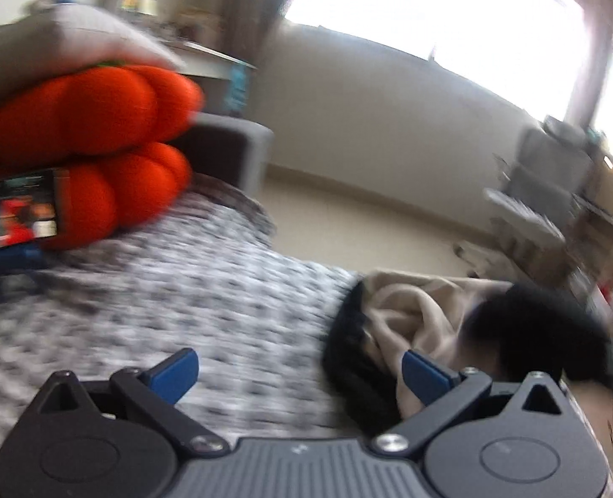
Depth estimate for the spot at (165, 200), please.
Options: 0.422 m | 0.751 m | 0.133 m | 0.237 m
0.422 m
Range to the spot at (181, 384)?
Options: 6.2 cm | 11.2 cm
11.2 cm
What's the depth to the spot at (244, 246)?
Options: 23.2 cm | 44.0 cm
44.0 cm
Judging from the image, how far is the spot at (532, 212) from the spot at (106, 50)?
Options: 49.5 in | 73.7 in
73.7 in
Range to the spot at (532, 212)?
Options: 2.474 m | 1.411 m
1.411 m
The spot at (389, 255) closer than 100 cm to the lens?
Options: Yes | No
No
